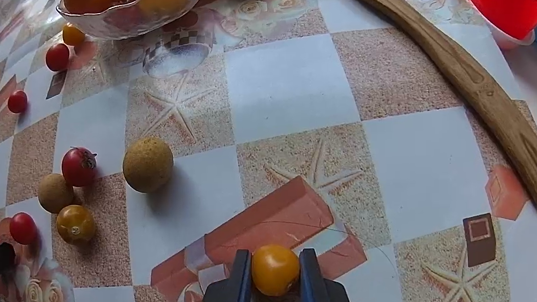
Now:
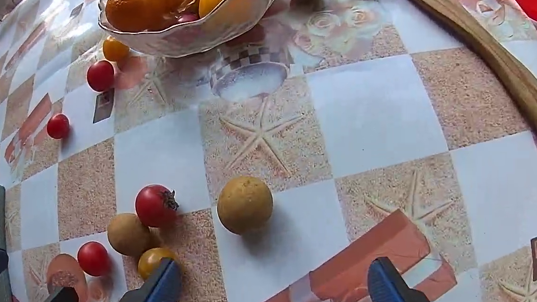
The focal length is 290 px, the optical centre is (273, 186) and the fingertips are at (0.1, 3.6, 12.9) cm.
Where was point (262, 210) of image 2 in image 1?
[158, 167]
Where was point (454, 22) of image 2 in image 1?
[382, 3]
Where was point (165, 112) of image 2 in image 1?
[102, 88]
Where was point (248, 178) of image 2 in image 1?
[151, 139]
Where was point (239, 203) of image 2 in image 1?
[136, 158]
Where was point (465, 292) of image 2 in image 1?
[377, 271]
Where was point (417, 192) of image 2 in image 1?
[321, 160]
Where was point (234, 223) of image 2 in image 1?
[133, 179]
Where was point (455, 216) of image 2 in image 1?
[365, 187]
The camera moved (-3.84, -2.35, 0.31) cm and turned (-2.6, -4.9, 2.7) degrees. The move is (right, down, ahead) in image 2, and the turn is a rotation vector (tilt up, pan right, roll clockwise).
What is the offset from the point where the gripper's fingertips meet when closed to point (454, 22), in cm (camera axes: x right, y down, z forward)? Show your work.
In image 1: (382, 3)
Lens distortion: too large to triangulate
Depth by eye ≈ 13.4 cm
Right of the camera ≈ 11.4 cm
Down from the camera ≈ -10.3 cm
Offset = (right, down, depth) - fingertips = (11.4, -10.3, 13.4) - (0.1, 3.6, 12.9) = (11.3, -13.9, 0.5) cm
Between the fingers? no
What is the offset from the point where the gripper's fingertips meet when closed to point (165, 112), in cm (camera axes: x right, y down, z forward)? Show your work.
In image 1: (102, 88)
Lens distortion: too large to triangulate
Depth by eye ≈ 17.0 cm
Right of the camera ≈ -6.8 cm
Down from the camera ≈ -4.6 cm
Offset = (right, down, depth) - fingertips = (-6.8, -4.6, 17.0) - (0.1, 3.6, 12.9) = (-6.9, -8.2, 4.1) cm
Between the fingers? no
